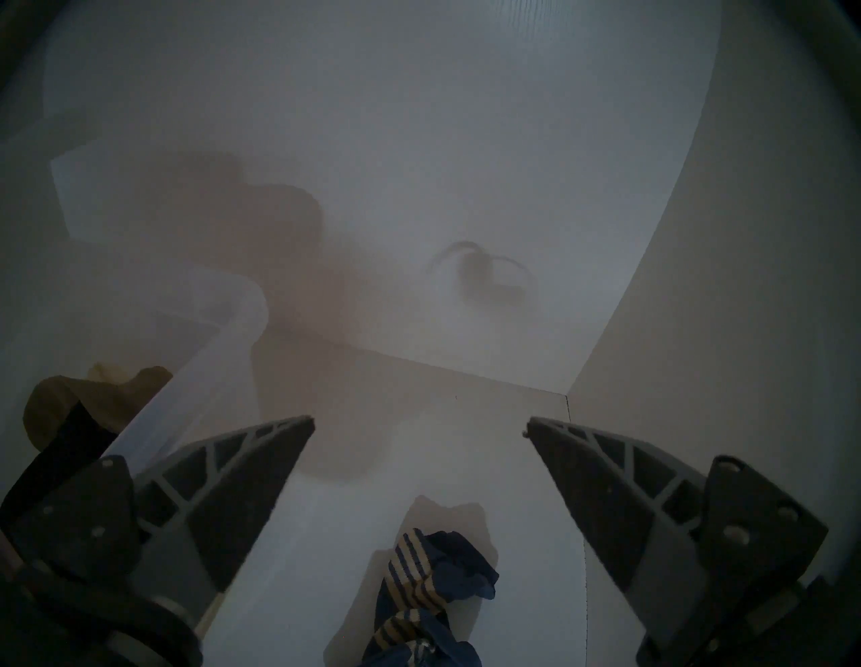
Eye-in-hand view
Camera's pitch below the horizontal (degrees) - 39 deg
